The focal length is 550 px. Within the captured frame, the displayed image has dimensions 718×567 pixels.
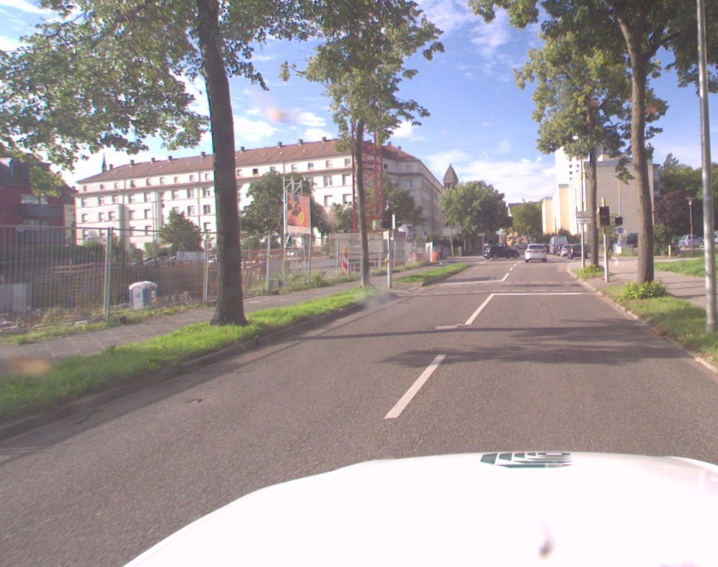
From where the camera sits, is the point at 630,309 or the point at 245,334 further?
the point at 630,309

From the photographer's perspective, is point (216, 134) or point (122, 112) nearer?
point (122, 112)

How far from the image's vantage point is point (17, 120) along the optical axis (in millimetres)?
9070

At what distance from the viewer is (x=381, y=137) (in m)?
18.0

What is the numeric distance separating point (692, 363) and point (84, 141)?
9.06m

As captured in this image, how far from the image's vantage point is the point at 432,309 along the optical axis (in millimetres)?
14843

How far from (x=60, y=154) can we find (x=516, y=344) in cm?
738

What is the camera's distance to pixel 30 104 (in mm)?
9077

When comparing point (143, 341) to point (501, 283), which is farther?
point (501, 283)

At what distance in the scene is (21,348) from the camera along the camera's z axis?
11.1m

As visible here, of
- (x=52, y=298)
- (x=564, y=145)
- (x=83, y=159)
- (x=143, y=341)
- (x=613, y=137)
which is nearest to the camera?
(x=83, y=159)

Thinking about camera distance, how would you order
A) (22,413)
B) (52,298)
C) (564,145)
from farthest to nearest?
1. (52,298)
2. (564,145)
3. (22,413)

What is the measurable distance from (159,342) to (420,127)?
28.4 feet

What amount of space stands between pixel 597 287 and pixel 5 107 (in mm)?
16879

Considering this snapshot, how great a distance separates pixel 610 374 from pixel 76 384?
240 inches

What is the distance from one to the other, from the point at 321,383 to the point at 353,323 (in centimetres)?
593

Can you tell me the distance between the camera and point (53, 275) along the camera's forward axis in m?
57.4

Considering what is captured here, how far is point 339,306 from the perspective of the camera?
15.2m

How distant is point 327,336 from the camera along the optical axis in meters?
11.3

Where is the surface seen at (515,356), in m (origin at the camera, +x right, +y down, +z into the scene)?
(2.23, 1.05, 7.59)

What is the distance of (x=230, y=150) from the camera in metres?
11.1

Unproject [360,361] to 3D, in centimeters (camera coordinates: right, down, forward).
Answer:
(12, 110, 825)

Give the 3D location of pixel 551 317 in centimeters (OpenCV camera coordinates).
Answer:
(422, 79, 1150)
